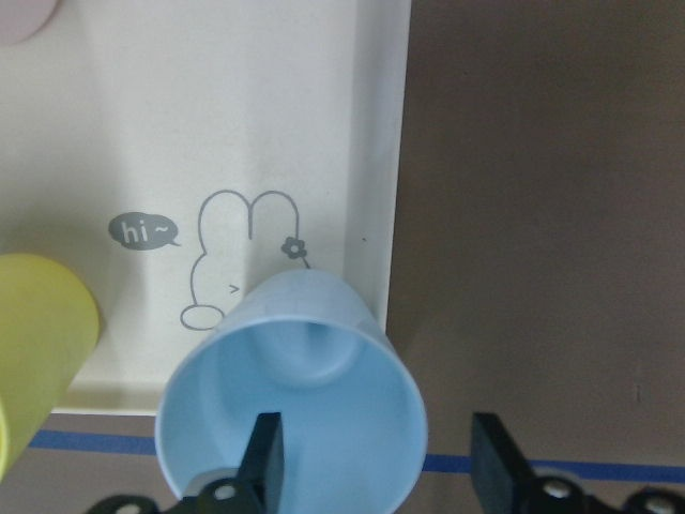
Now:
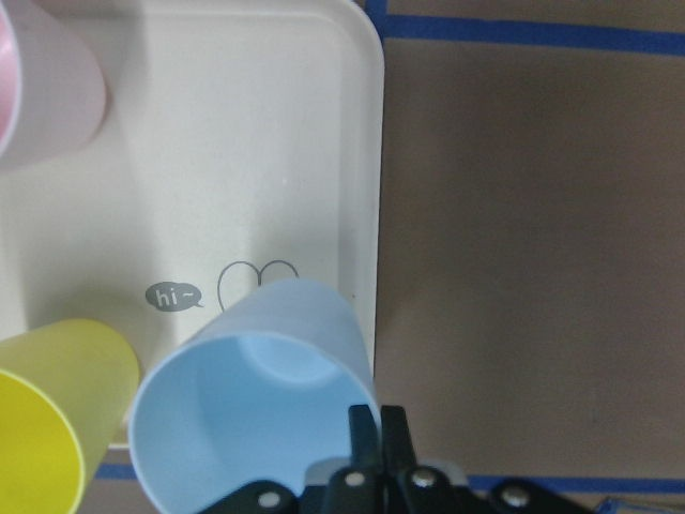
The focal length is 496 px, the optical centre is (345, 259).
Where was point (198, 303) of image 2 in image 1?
[174, 241]
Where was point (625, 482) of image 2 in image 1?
[666, 471]
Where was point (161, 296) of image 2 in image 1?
[128, 229]
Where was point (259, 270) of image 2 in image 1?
[250, 202]
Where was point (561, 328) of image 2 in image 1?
[608, 288]
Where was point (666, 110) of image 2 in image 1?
out of view
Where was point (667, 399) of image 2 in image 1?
out of view
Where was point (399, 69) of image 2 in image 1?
out of view
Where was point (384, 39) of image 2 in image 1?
out of view
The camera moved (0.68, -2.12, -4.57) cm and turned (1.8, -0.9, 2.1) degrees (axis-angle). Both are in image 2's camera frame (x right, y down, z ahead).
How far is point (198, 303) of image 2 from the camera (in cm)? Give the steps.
Match in image 1: (174, 241)
Lens distortion: small
With the camera's turn undone = (174, 241) rotated by (-1.8, 0.9, -2.1) degrees = (182, 263)
Shift in y = 263 - 303 = -40 px
Pixels from centre = 263 - 259 = 4 px
Depth = (focal length * move down - pixels from centre * move ahead) / shift = (496 * (-2.12) - 4 * (-4.57)) / (-40) = (-1051.52 - (-18.28)) / (-40) = -1033.24 / (-40) = 25.8 cm
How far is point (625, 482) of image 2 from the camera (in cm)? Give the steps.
Match in image 1: (666, 471)
Lens distortion: small
With the camera's turn undone = (666, 471) rotated by (-1.8, 0.9, -2.1) degrees = (690, 480)
Shift in x = 690 - 625 = 65 px
Pixels from centre = 690 - 345 = 345 px
Depth = (focal length * move right - pixels from centre * move ahead) / shift = (496 * 0.68 - 345 * (-4.57)) / 65 = (337.28 - (-1576.65)) / 65 = 1913.93 / 65 = 29.4 cm
